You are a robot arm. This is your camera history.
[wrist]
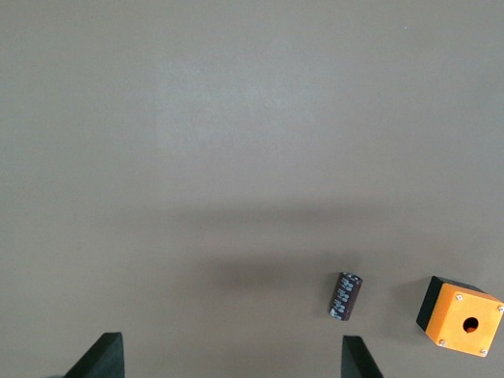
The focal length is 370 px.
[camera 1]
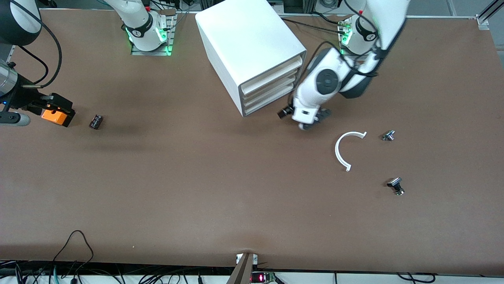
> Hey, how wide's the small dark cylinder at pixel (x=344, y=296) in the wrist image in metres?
0.031
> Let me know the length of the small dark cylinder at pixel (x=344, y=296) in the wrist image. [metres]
0.066
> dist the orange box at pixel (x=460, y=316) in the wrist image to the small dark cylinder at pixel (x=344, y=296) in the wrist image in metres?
0.148
